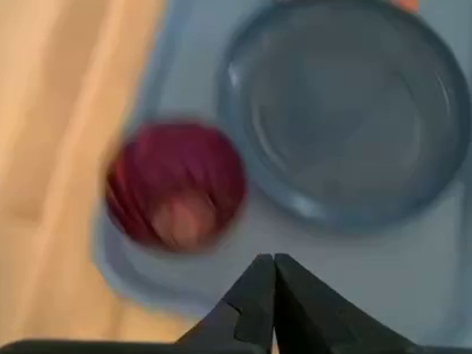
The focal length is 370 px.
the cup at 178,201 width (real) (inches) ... 3.5
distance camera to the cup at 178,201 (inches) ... 9.5
